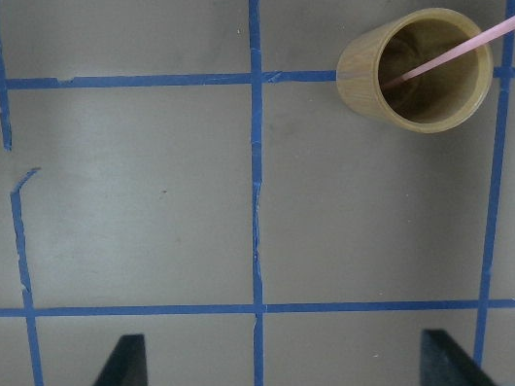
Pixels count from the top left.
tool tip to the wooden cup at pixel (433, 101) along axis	233 millimeters
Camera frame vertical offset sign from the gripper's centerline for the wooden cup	up
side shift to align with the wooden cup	145 millimeters to the right
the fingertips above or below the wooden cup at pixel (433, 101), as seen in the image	below
